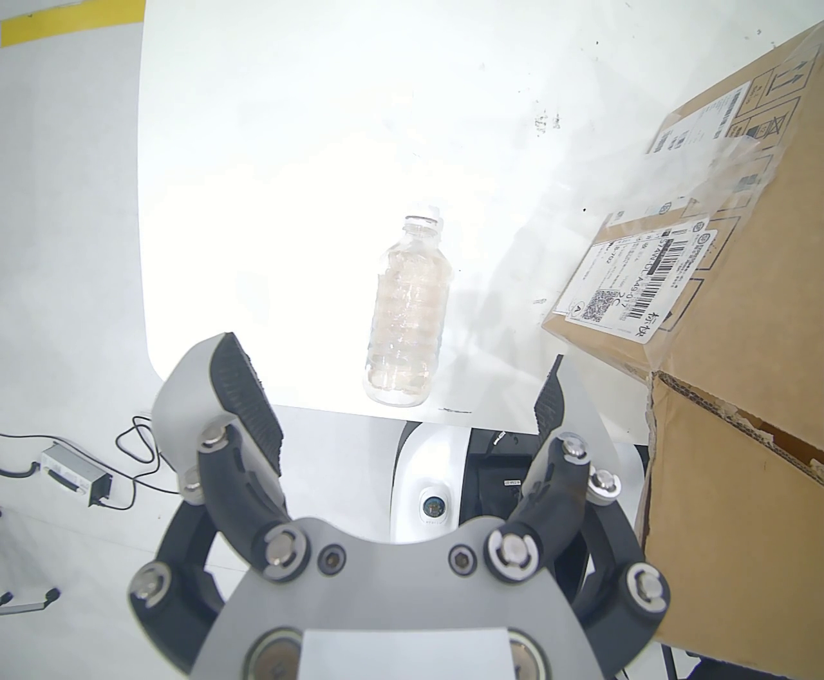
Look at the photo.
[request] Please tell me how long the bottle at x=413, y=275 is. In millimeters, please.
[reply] About 198 mm
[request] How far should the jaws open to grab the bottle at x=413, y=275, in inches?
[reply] About 2.6 in
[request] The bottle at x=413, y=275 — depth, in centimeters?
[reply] About 27.0 cm
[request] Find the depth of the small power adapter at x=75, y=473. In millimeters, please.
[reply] About 1051 mm
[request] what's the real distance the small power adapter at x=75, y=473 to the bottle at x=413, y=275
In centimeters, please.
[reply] About 155.4 cm
